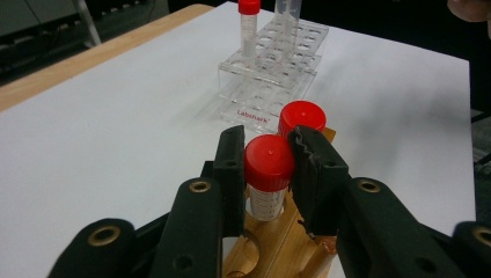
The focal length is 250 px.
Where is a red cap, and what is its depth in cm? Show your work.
Location: (268, 155)
Endpoints: (269, 134), (269, 191)
Apparent size = 191 - 134 = 57 px
Physical size ~ 2.1 cm
Distance = focal length * physical size / apparent size = 250 * 2.1 / 57 = 9.2 cm
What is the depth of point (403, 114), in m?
0.32
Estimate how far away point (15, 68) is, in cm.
145.6
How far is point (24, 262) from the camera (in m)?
0.19
